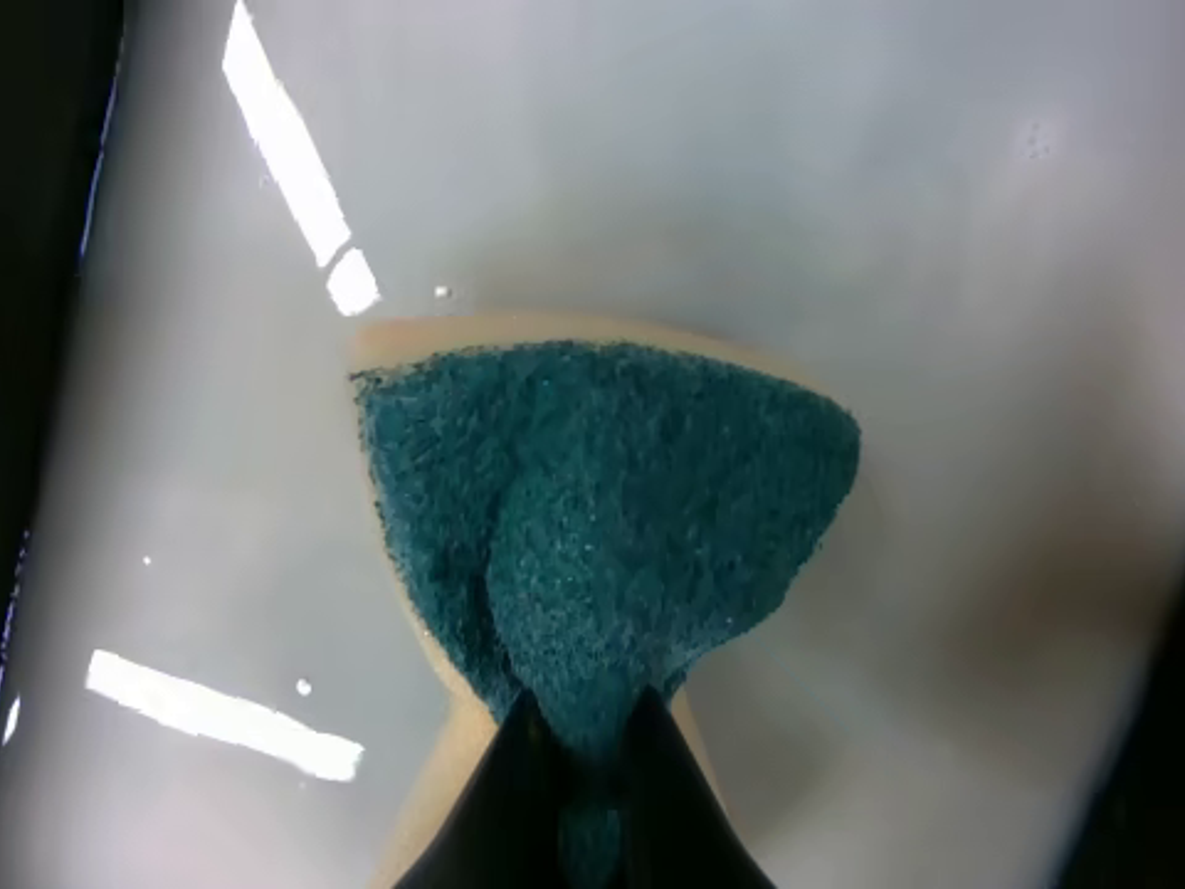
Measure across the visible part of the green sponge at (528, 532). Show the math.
Real size ≈ 5.2 cm
Endpoints: (360, 427), (711, 647)
Size in pixels = √((711 - 360)² + (647 - 427)²) = 414 px
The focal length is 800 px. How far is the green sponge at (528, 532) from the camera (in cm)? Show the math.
Distance from the camera = focal length · real size / size in pixels = 800 · 5.2 / 414 = 10.0 cm
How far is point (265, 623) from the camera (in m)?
0.125
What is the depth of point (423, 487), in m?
0.098
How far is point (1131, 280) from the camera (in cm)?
11.5
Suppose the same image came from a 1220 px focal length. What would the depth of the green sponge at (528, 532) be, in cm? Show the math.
Distance from the camera = focal length · real size / size in pixels = 1220 · 5.2 / 414 = 15.3 cm
